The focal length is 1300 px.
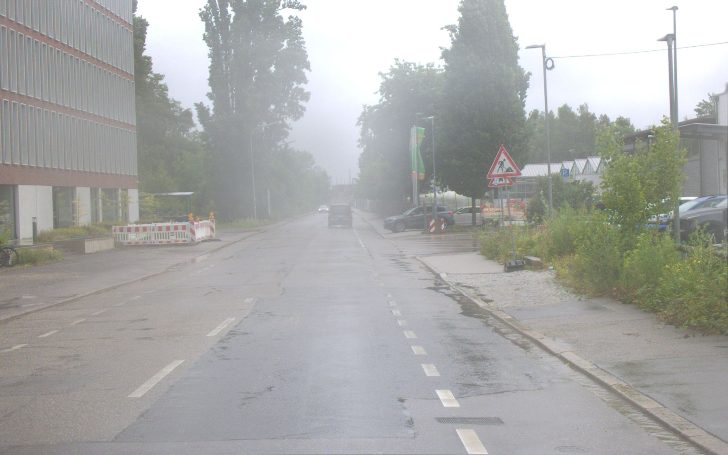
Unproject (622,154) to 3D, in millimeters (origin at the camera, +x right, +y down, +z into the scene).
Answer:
(4660, -1219, 23203)

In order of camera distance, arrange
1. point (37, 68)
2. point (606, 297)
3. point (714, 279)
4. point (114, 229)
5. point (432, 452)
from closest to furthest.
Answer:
1. point (432, 452)
2. point (714, 279)
3. point (606, 297)
4. point (37, 68)
5. point (114, 229)

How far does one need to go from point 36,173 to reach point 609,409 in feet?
181

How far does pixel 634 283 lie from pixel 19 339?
9294mm

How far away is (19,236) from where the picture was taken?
50.8m

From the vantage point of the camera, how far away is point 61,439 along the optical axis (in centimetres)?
942

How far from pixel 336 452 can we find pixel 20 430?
2829 mm

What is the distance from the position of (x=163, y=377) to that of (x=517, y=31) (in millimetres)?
61983

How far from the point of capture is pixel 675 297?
58.2 ft

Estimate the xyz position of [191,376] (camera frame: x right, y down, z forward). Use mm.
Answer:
(-1710, 1532, 13050)

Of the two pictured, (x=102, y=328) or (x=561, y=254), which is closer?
(x=102, y=328)

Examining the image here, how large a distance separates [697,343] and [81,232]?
51.0m

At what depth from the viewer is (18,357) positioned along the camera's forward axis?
15.8 m

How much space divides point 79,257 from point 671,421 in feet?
142

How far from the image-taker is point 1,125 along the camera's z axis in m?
57.6

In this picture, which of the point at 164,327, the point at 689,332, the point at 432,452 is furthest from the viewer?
the point at 164,327

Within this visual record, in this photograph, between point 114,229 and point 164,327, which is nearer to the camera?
point 164,327

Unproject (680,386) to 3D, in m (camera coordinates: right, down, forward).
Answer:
(2.80, 1.44, 11.43)

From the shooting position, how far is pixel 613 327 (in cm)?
1702

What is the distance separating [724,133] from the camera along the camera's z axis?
7984 cm

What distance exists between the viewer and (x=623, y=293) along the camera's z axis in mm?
21104

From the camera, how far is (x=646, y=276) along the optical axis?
66.3ft

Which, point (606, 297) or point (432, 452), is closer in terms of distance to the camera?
point (432, 452)
